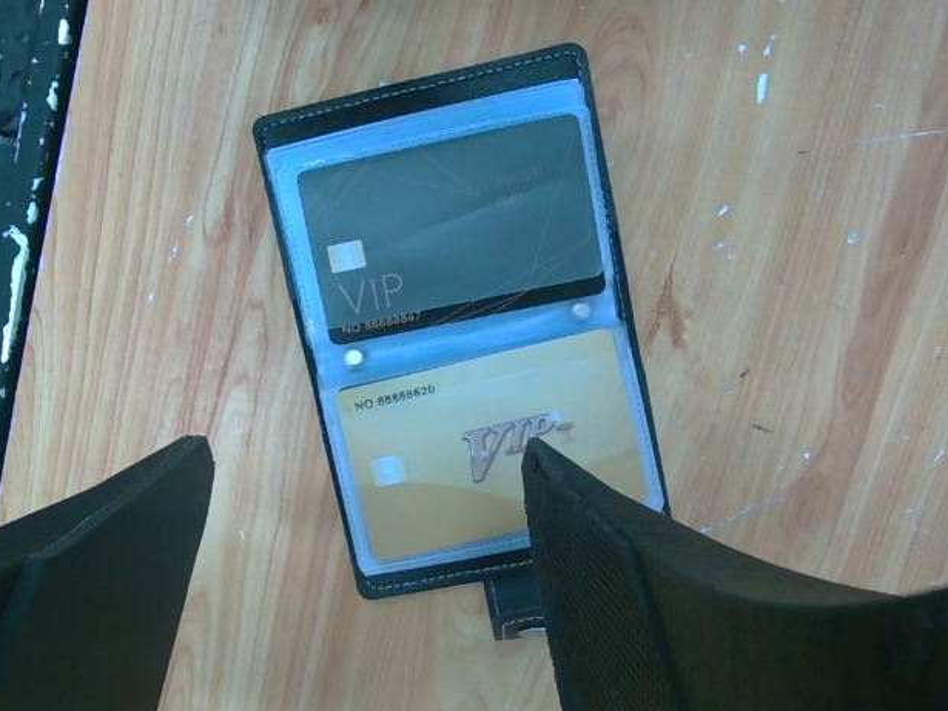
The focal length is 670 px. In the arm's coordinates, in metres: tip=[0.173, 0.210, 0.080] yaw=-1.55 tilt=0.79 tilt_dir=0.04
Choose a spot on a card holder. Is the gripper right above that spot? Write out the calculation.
Card holder: at (416, 105)
Spot straight below the gripper: (369, 417)
Offset right in the image ≈ 0.014 m
Offset up in the image ≈ 0.094 m
Image right, in the arm's axes = (cos(yaw), sin(yaw)) = (cos(-1.55), sin(-1.55)) = (0.021, -1.000)
Image up, in the arm's axes = (-sin(yaw), cos(yaw)) = (1.000, 0.021)
Move = offset right * image right + offset up * image up = 0.014 * (0.021, -1.000) + 0.094 * (1.000, 0.021) = (0.094, -0.012) m
Target = tip + move = (0.173, 0.210) + (0.094, -0.012) = (0.267, 0.198) m
Length of the move = sqrt(0.094^2 + (-0.012)^2) = 0.095 m
Lined up (within 0.02 m)? 0.095 >= 0.02, so no
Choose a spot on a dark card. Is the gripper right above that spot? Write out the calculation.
Dark card: at (463, 215)
Spot straight below the gripper: (369, 417)
Offset right in the image ≈ 0.027 m
Offset up in the image ≈ 0.061 m
Image right, in the arm's axes = (cos(yaw), sin(yaw)) = (cos(-1.55), sin(-1.55)) = (0.021, -1.000)
Image up, in the arm's axes = (-sin(yaw), cos(yaw)) = (1.000, 0.021)
Move = offset right * image right + offset up * image up = 0.027 * (0.021, -1.000) + 0.061 * (1.000, 0.021) = (0.062, -0.026) m
Target = tip + move = (0.173, 0.210) + (0.062, -0.026) = (0.235, 0.184) m
Length of the move = sqrt(0.062^2 + (-0.026)^2) = 0.067 m
Lined up (within 0.02 m)? 0.067 >= 0.02, so no
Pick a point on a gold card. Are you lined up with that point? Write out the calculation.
Gold card: at (494, 494)
Spot straight below the gripper: (369, 417)
Offset right in the image ≈ 0.038 m
Offset up in the image ≈ -0.023 m
Image right, in the arm's axes = (cos(yaw), sin(yaw)) = (cos(-1.55), sin(-1.55)) = (0.021, -1.000)
Image up, in the arm's axes = (-sin(yaw), cos(yaw)) = (1.000, 0.021)
Move = offset right * image right + offset up * image up = 0.038 * (0.021, -1.000) + (-0.023) * (1.000, 0.021) = (-0.022, -0.038) m
Target = tip + move = (0.173, 0.210) + (-0.022, -0.038) = (0.151, 0.172) m
Length of the move = sqrt((-0.022)^2 + (-0.038)^2) = 0.044 m
Lined up (within 0.02 m)? 0.044 >= 0.02, so no
